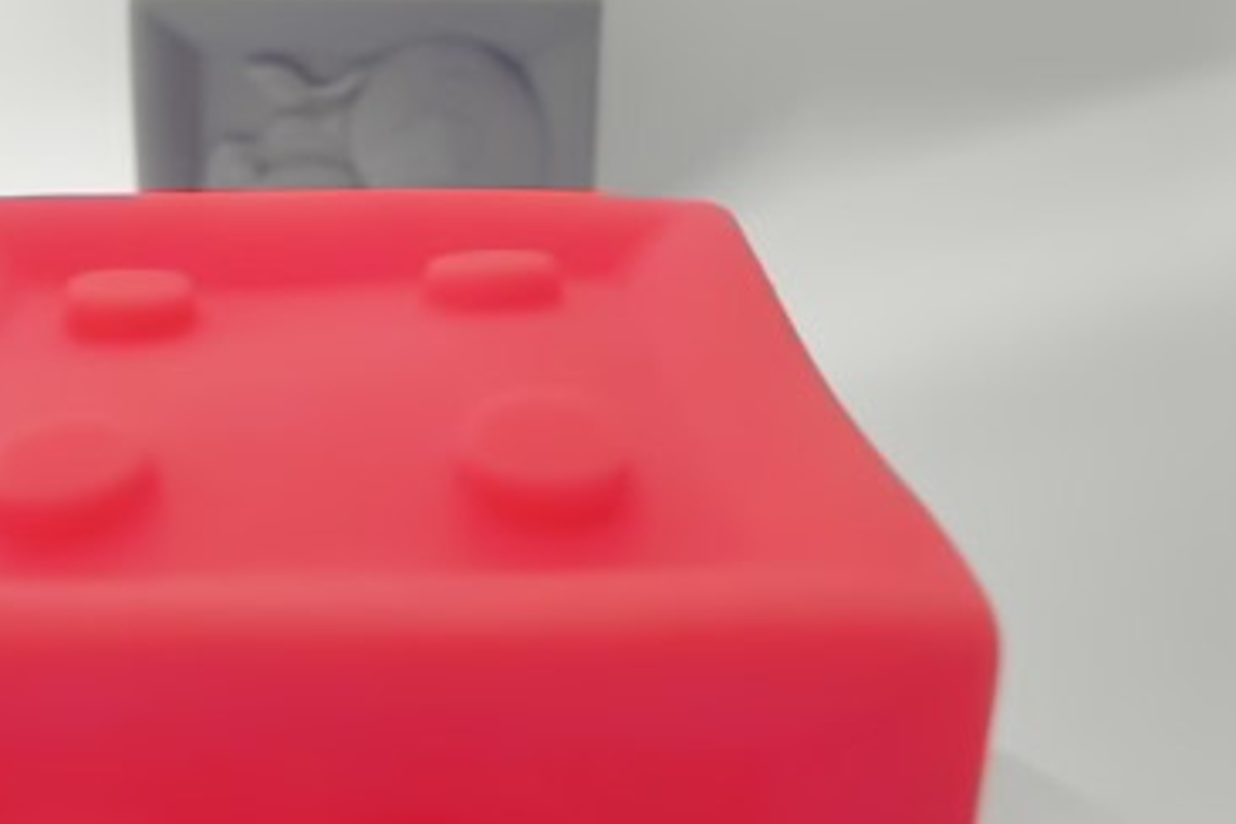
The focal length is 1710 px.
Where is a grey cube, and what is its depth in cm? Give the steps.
Pixel: (312, 48)
Endpoints: (136, 52), (596, 52)
Span in the image = 596 - 136 = 460 px
True span ≈ 5.2 cm
Depth = focal length * true span / span in the image = 1710 * 5.2 / 460 = 19.3 cm
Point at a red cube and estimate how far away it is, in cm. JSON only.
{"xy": [244, 589], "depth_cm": 7.3}
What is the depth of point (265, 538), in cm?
7.6
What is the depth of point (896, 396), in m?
0.266
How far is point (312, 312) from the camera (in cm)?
10.0
